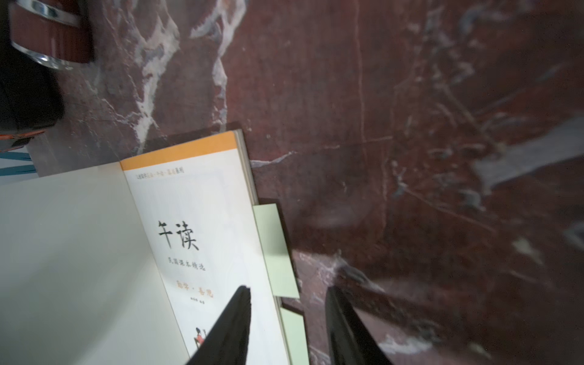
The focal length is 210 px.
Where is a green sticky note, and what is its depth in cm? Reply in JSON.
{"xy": [280, 274], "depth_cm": 11.5}
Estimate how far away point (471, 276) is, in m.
0.067
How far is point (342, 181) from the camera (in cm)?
8.2
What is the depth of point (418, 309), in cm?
8.0
